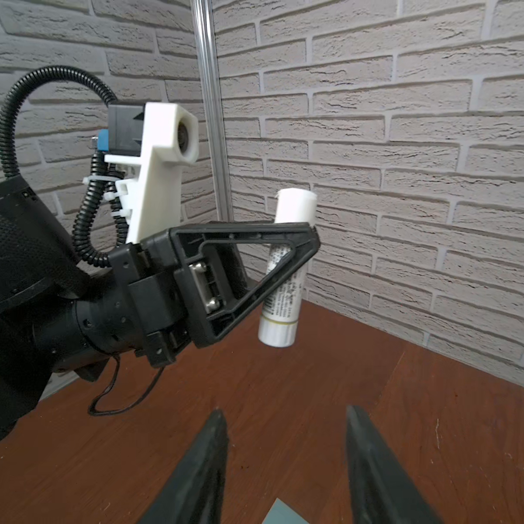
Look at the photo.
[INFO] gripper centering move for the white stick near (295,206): Right 0.8 cm and up 3.4 cm.
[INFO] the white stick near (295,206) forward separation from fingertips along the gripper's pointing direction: 10.6 cm.
